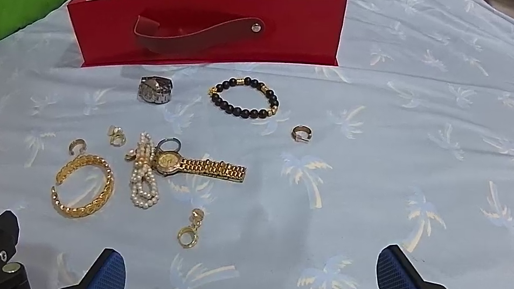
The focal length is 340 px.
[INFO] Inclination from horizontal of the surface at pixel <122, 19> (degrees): 88
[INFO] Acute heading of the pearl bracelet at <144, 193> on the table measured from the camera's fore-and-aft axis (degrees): 20
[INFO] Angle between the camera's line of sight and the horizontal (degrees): 45
